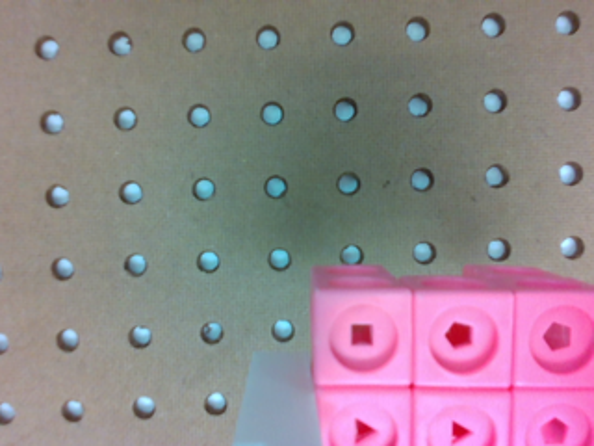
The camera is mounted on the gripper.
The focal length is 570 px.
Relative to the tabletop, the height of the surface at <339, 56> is 0.0 in.
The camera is 7.7 in above the tabletop.
